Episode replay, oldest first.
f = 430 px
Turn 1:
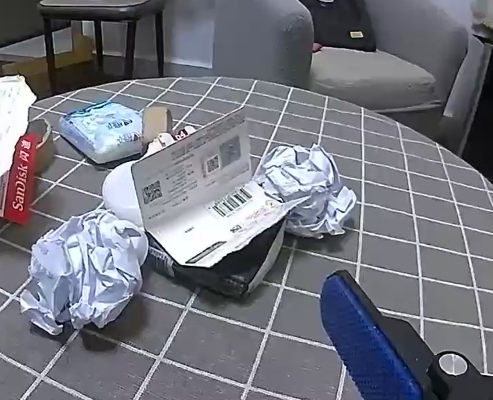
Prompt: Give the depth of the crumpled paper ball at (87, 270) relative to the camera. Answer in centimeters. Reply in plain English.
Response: The depth is 16.7 centimeters.

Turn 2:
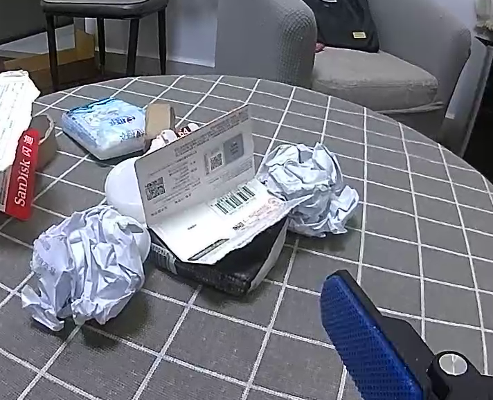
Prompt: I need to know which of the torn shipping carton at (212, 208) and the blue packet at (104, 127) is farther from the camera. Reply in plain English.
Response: That's the blue packet.

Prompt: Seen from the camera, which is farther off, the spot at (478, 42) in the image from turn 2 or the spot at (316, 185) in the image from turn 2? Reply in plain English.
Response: Looks like the spot at (478, 42) in the image from turn 2.

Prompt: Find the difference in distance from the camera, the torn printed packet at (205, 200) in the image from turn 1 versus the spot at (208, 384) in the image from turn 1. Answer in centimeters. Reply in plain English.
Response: Something like 6.6 centimeters.

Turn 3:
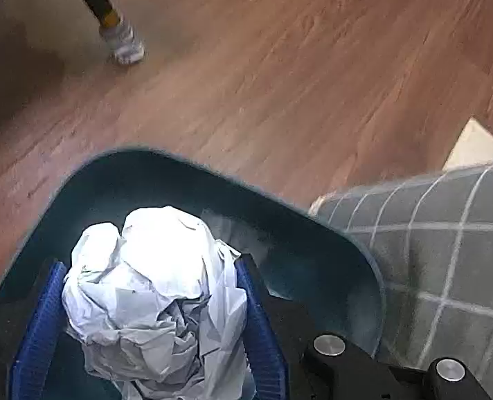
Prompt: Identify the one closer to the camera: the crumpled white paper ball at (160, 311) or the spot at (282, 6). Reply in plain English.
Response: The crumpled white paper ball at (160, 311), it seems.

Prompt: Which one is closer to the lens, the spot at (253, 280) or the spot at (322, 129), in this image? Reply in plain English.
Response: I'd say the spot at (253, 280).

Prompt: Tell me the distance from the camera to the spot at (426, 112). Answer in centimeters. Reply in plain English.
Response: Depth: 62.3 centimeters.

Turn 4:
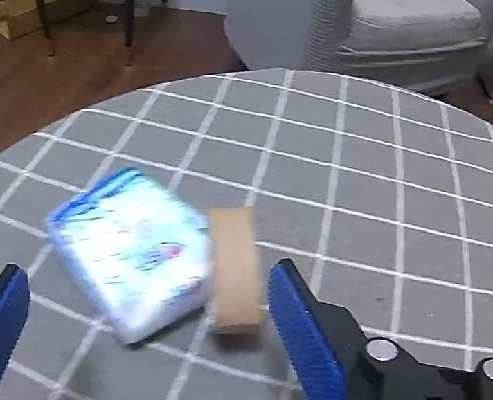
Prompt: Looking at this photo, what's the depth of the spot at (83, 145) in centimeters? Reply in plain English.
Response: I'd estimate 23.4 centimeters.

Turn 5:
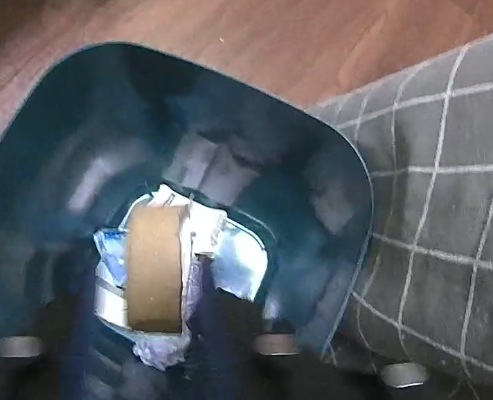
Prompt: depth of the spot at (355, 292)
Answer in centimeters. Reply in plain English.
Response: I'd estimate 21.7 centimeters.

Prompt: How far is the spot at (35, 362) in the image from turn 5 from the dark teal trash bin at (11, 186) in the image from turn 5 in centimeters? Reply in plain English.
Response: The distance is about 22.9 centimeters.

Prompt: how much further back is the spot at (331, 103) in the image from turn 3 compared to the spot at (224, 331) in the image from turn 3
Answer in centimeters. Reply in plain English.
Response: 50.9 centimeters, approximately.

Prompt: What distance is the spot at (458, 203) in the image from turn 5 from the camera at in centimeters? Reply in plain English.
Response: That's 14.5 centimeters.

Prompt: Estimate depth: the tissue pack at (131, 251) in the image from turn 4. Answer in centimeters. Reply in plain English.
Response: Estimated at 16.5 centimeters.

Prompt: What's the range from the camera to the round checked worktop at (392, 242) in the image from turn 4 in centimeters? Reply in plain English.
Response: Approximately 21.1 centimeters.

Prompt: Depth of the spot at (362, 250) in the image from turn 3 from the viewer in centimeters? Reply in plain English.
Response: I'd say 24.4 centimeters.

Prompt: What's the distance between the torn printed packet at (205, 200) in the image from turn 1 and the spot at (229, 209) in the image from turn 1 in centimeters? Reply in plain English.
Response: About 1.5 centimeters.

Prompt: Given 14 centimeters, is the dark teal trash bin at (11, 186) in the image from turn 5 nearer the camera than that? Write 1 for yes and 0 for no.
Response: 0

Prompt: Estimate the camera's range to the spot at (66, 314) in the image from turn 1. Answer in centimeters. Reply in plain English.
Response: Maybe 16.6 centimeters.

